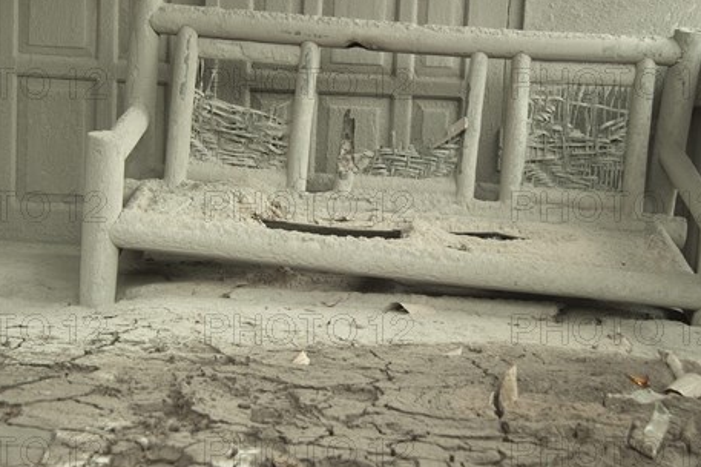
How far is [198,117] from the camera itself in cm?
484

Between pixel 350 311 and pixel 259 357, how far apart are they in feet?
2.61

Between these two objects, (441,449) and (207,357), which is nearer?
(441,449)

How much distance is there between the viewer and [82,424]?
2.75 metres

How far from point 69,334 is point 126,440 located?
1150 millimetres

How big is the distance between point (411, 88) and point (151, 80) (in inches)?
60.6

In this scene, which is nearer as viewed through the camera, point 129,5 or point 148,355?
point 148,355

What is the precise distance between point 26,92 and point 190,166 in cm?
152

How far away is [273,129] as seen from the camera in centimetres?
484

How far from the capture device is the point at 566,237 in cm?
442

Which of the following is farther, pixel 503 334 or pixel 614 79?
pixel 614 79

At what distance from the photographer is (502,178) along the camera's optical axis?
476 centimetres

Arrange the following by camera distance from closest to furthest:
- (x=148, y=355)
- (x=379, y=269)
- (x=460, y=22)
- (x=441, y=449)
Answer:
(x=441, y=449) < (x=148, y=355) < (x=379, y=269) < (x=460, y=22)

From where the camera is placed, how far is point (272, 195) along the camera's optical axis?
4.57 metres

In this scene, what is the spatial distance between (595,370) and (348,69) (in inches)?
105

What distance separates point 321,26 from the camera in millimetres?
4682

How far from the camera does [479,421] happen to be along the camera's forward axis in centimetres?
293

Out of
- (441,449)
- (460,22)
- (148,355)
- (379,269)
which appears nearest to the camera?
(441,449)

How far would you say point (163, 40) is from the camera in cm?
549

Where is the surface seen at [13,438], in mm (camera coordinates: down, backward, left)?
(585, -2624, 964)

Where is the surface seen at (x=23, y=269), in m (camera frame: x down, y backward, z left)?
(0.19, -4.75, 1.69)

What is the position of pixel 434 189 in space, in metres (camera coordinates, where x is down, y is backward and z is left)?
(-0.22, -4.71, -0.43)

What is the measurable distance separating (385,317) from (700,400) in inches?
55.7
